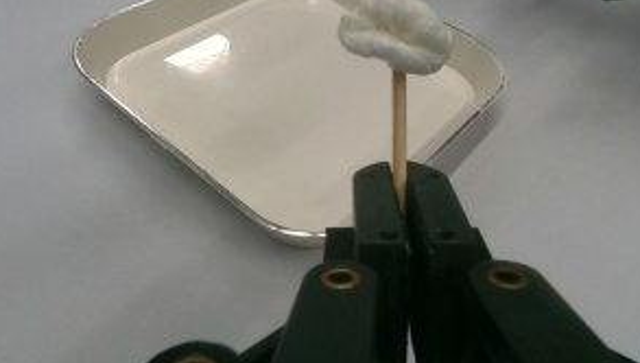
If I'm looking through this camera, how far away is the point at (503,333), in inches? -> The estimated depth of the point at (503,333) from the camera is 2.3 in.
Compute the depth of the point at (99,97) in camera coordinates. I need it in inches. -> The point at (99,97) appears at a camera distance of 8.2 in.
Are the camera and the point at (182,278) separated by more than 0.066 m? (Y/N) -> Y
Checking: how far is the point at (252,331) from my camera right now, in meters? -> The distance from the camera to the point at (252,331) is 0.150 m.
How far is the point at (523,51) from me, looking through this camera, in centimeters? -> The distance from the camera to the point at (523,51) is 26.6 cm.
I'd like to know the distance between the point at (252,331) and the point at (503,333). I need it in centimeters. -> The estimated distance from the point at (503,333) to the point at (252,331) is 10.5 cm.
